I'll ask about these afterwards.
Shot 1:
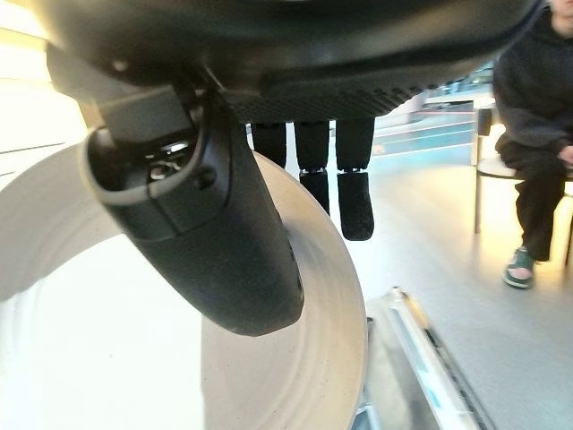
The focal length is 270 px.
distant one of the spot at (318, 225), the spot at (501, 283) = The spot at (501, 283)
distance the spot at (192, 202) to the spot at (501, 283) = 187cm
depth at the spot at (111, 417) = 13cm
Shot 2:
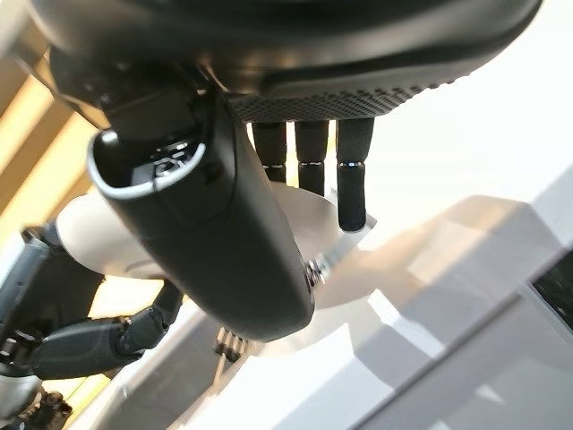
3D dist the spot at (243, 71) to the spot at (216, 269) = 4cm
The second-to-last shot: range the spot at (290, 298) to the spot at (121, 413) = 11cm
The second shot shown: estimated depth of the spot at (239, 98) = 7cm
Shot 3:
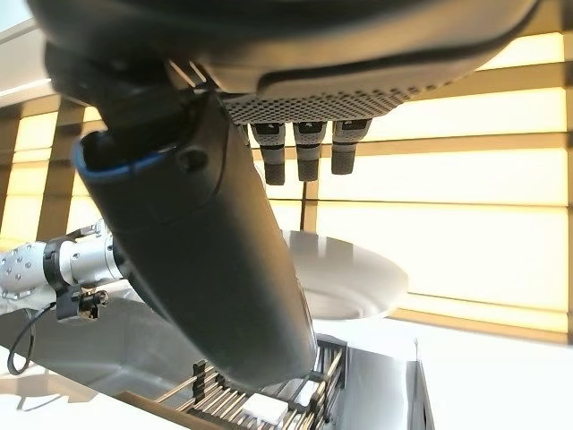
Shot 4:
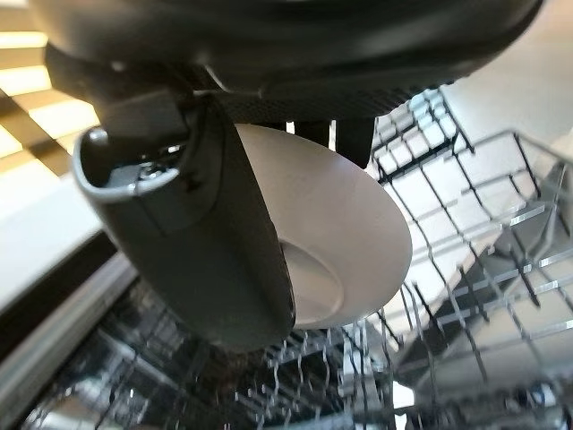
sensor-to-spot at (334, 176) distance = 10cm
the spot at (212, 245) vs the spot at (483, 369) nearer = The spot at (212, 245)
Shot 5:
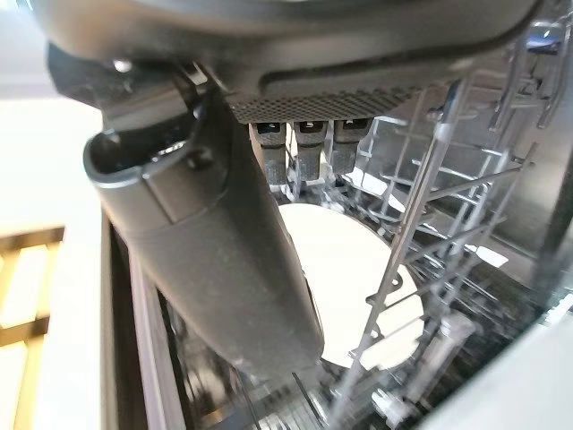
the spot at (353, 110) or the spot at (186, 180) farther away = The spot at (353, 110)
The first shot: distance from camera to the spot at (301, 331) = 13cm
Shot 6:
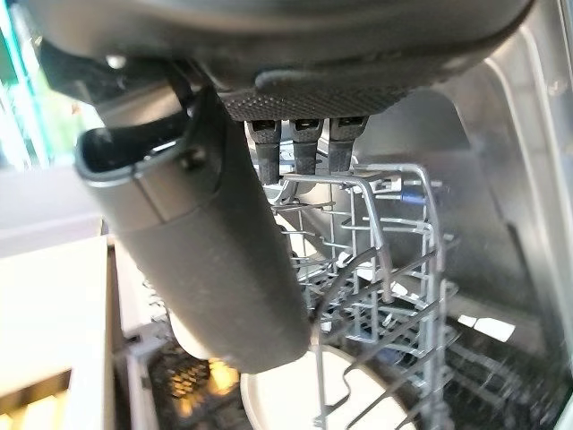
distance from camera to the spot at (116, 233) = 6cm
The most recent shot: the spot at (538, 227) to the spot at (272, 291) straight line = 22cm
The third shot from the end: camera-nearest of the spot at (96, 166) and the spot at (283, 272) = The spot at (96, 166)
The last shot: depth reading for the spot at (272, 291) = 8cm
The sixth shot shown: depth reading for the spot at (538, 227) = 19cm
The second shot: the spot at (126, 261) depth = 17cm
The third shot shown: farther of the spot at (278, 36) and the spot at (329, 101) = The spot at (329, 101)
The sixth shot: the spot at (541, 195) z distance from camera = 18cm
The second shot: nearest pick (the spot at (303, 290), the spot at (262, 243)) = The spot at (262, 243)
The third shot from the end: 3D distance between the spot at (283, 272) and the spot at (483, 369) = 24cm
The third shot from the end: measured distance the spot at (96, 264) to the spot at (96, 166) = 19cm
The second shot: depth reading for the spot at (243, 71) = 5cm
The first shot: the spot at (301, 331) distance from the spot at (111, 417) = 10cm
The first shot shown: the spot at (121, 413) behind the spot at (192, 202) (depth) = 8cm
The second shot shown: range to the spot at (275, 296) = 8cm
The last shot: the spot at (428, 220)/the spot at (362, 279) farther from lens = The spot at (362, 279)
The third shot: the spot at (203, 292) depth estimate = 6cm
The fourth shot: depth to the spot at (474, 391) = 21cm
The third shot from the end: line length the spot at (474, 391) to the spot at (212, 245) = 26cm
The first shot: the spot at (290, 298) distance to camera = 8cm
